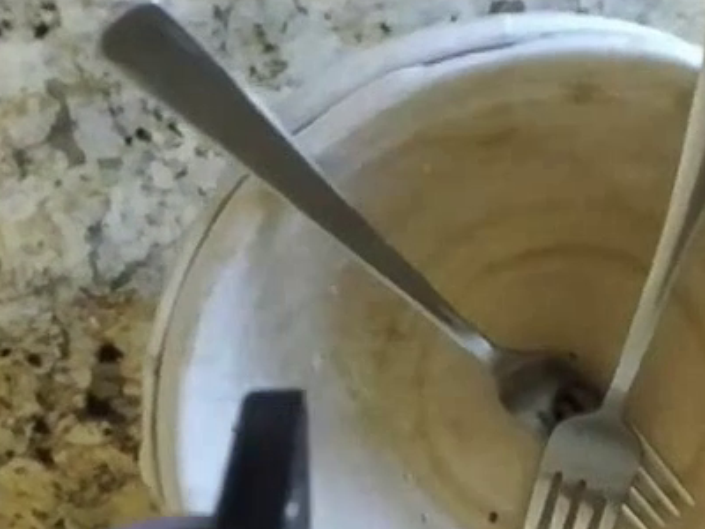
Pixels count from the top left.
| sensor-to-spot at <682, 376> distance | 36.5 cm |
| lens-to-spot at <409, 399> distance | 38.2 cm |
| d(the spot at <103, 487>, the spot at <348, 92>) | 17.2 cm |
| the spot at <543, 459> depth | 37.1 cm |
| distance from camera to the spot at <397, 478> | 38.4 cm |
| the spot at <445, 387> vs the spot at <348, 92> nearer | the spot at <348, 92> |
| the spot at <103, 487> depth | 41.5 cm |
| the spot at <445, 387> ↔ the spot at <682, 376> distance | 6.9 cm |
